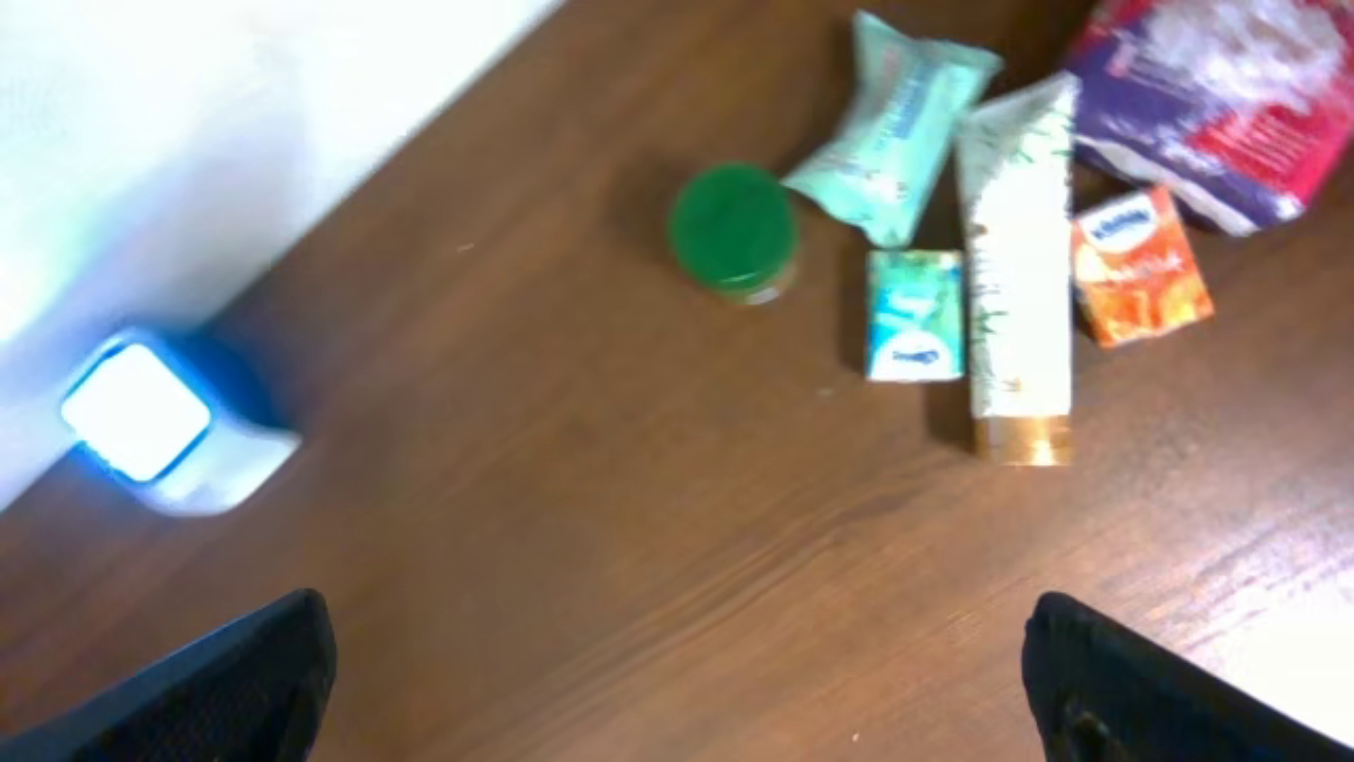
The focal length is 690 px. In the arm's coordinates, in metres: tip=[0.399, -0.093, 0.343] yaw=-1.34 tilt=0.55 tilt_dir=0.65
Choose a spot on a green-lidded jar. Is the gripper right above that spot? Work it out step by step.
Green-lidded jar: at (730, 223)
Where the gripper would land: (808, 472)
Gap right in the picture ≈ -0.035 m
Gap up in the picture ≈ 0.138 m
Picture right, in the arm's axes = (cos(yaw), sin(yaw)) = (cos(-1.34), sin(-1.34)) = (0.229, -0.973)
Picture up, in the arm's axes = (-sin(yaw), cos(yaw)) = (0.973, 0.229)
Move = gap right × picture right + gap up × picture up = -0.035 × (0.229, -0.973) + 0.138 × (0.973, 0.229) = (0.126, 0.066) m
Goal = tip + move = (0.399, -0.093) + (0.126, 0.066) = (0.525, -0.027) m
Length of the move = √(0.126² + 0.066²) = 0.142 m
Lined up (within 0.02 m)? 0.142 ≥ 0.02, so no
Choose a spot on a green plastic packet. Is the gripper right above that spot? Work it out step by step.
Green plastic packet: at (868, 176)
Where the gripper would land: (808, 472)
Gap right in the picture ≈ 0.039 m
Gap up in the picture ≈ 0.174 m
Picture right, in the arm's axes = (cos(yaw), sin(yaw)) = (cos(-1.34), sin(-1.34)) = (0.229, -0.973)
Picture up, in the arm's axes = (-sin(yaw), cos(yaw)) = (0.973, 0.229)
Move = gap right × picture right + gap up × picture up = 0.039 × (0.229, -0.973) + 0.174 × (0.973, 0.229) = (0.178, 0.002) m
Goal = tip + move = (0.399, -0.093) + (0.178, 0.002) = (0.577, -0.091) m
Length of the move = √(0.178² + 0.002²) = 0.178 m
Lined up (within 0.02 m)? 0.178 ≥ 0.02, so no
